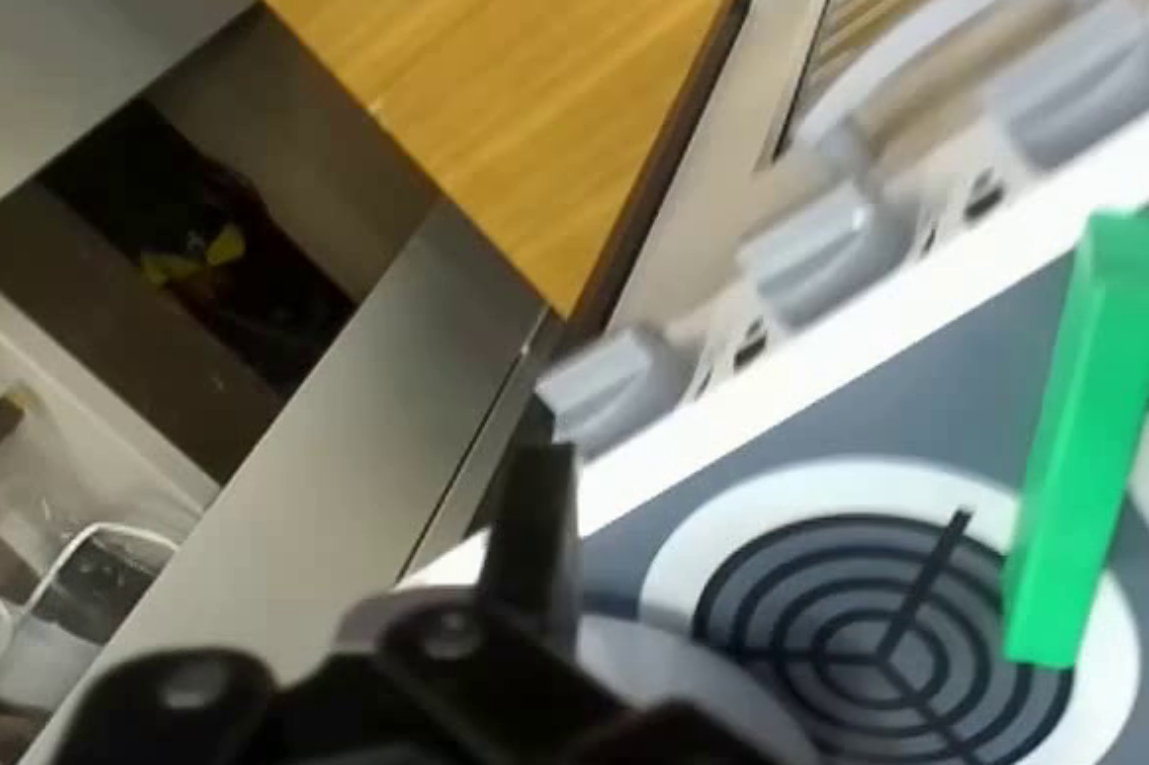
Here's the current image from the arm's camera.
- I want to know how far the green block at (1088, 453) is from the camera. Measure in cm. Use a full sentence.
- From the lens, the green block at (1088, 453) is about 27.2 centimeters away.
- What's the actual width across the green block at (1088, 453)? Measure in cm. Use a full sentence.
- Edge to edge, the green block at (1088, 453) spans 1.9 centimeters.
